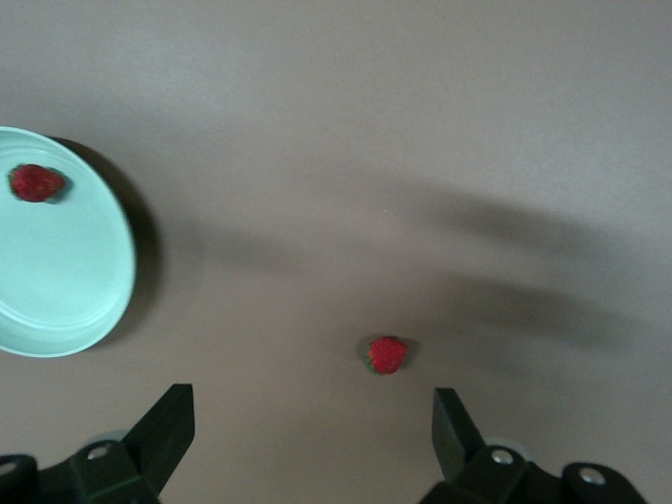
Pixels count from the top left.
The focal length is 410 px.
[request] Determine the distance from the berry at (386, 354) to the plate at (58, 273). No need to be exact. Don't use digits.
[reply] Three hundred two millimetres
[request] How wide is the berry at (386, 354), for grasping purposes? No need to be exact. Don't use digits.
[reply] Twenty-nine millimetres
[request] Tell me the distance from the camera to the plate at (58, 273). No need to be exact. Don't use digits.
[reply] Three hundred sixty-four millimetres
